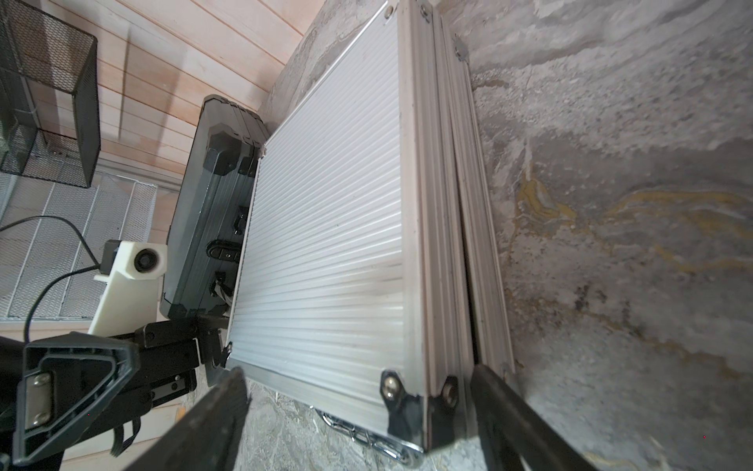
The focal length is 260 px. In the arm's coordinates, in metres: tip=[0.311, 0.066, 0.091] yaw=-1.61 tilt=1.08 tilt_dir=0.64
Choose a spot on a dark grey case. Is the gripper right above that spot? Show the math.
Dark grey case: at (231, 131)
Spot straight below the gripper: (390, 377)
Offset right in the image: about -0.261 m
Offset up in the image: about 0.242 m
Image right, in the arm's axes = (cos(yaw), sin(yaw)) = (cos(-1.61), sin(-1.61)) = (-0.039, -0.999)
Image up, in the arm's axes = (-sin(yaw), cos(yaw)) = (0.999, -0.039)
Move = offset right * image right + offset up * image up = -0.261 * (-0.039, -0.999) + 0.242 * (0.999, -0.039) = (0.252, 0.251) m
Target = tip + move = (0.311, 0.066) + (0.252, 0.251) = (0.563, 0.317) m
Length of the move = sqrt(0.252^2 + 0.251^2) = 0.356 m
Lined up (within 0.02 m)? 0.356 >= 0.02, so no
